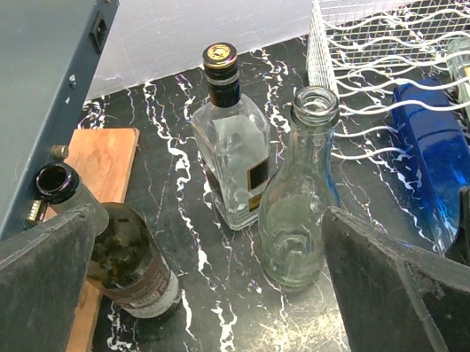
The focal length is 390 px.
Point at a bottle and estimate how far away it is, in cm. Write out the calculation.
Position in the image: (229, 121)
Edge pixels: (198, 144), (269, 125)
Size in pixels = sqrt((269 - 198)^2 + (144 - 125)^2) = 73 px
Physical size ≈ 7.4 cm
Depth = focal length * physical size / size in pixels = 390 * 7.4 / 73 = 39.5 cm
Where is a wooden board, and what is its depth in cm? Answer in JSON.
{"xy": [101, 147], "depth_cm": 61.7}
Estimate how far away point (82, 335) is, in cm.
46.4
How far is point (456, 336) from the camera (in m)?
0.070
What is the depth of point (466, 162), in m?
0.473
